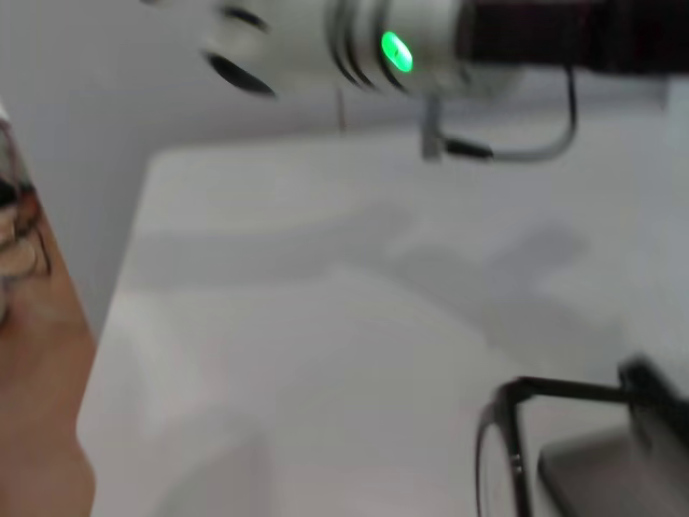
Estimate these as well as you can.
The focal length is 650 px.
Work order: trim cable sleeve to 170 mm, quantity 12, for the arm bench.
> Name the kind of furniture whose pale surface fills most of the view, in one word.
Table
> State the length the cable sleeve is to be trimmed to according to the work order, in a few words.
170 mm
> Which one's further back, pixel <113, 66> or pixel <398, 424>? Answer in a sentence.
That would be pixel <113, 66>.
> How much distance separates the camera from pixel <212, 318>, in metres? Tell me briefly.
Roughly 0.517 metres from the viewpoint.
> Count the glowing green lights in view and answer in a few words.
One green light
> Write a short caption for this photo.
Robot arm above a white table
> How far is it from pixel <153, 407> over to the point seen at <603, 474>, in metres? Tell me briefly.
About 0.286 metres.
> the point seen at <603, 474> or pixel <403, 134> nearer to camera
Tell me briefly.
the point seen at <603, 474>
